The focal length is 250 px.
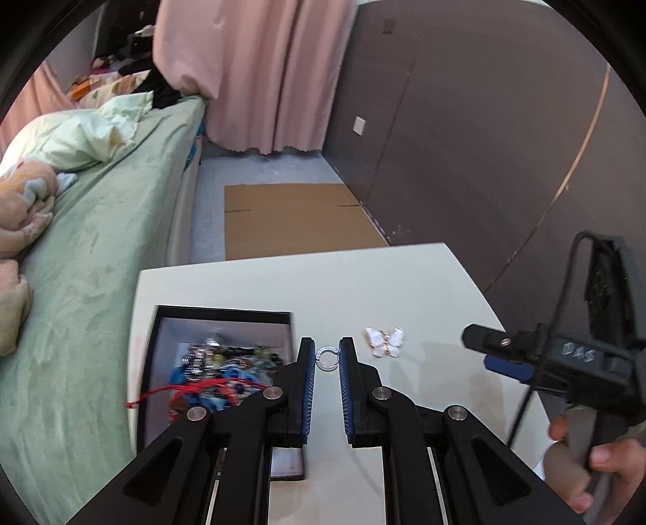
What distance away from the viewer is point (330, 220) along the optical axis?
1093 millimetres

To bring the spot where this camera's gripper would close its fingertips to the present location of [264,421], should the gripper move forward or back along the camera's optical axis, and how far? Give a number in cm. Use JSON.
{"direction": "back", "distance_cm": 6.5}

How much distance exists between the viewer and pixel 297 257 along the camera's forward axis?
0.290m

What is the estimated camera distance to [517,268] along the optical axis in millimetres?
518

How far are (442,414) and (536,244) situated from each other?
636 mm

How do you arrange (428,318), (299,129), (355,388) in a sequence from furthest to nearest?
(299,129) > (428,318) > (355,388)

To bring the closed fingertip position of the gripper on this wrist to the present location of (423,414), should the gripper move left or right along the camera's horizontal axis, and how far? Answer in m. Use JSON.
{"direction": "right", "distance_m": 0.034}

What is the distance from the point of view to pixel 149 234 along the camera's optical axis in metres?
0.301

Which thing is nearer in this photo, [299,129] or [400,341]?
[400,341]

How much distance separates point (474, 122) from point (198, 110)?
108.6 cm

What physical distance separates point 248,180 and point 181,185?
61.5 cm

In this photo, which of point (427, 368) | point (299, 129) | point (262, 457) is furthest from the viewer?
point (299, 129)

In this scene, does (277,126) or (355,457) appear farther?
(277,126)

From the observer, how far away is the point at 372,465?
0.159 metres

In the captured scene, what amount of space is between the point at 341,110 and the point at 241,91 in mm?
598

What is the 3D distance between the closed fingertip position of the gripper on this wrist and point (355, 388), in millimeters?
47

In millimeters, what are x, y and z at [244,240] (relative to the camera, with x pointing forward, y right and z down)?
(914, -310, -158)

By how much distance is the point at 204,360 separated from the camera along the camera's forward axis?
6.25 inches

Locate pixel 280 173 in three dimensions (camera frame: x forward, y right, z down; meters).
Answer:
(1.310, -0.254, -0.611)

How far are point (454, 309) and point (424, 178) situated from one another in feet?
2.229

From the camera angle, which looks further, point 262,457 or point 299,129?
point 299,129

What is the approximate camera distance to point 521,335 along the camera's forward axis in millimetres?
112

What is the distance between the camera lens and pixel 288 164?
55.18 inches

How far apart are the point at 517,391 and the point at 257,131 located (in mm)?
1587

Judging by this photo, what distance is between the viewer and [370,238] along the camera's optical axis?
1065 millimetres

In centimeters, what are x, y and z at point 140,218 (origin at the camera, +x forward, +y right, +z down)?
(29.5, -28.3, -9.5)

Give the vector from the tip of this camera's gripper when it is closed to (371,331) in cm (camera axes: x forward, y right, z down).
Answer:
(10.8, 4.6, 1.5)
